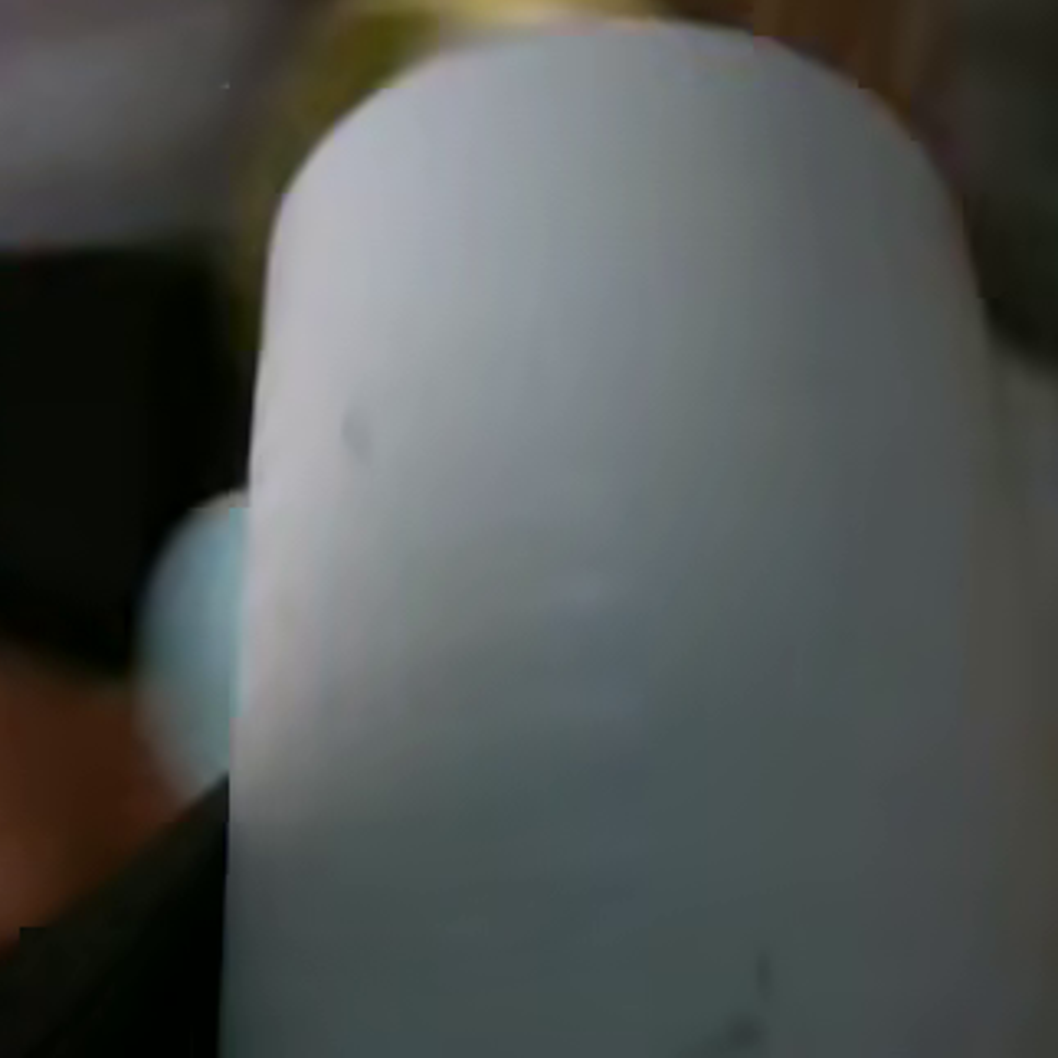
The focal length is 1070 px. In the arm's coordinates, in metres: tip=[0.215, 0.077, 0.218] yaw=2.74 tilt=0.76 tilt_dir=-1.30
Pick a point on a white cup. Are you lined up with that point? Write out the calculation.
White cup: at (650, 535)
Spot straight below the gripper: (636, 853)
Gap right in the picture ≈ 0.014 m
Gap up in the picture ≈ 0.026 m
Picture right, in the arm's axes = (cos(yaw), sin(yaw)) = (cos(2.74), sin(2.74)) = (-0.920, 0.391)
Picture up, in the arm's axes = (-sin(yaw), cos(yaw)) = (-0.391, -0.920)
Move = gap right · picture right + gap up · picture up = 0.014 · (-0.920, 0.391) + 0.026 · (-0.391, -0.920) = (-0.023, -0.018) m
New position = tip + move = (0.215, 0.077) + (-0.023, -0.018) = (0.192, 0.059) m
Length of the move = √((-0.023)² + (-0.018)²) = 0.029 m
Lined up (within 0.02 m)? 0.029 ≥ 0.02, so no
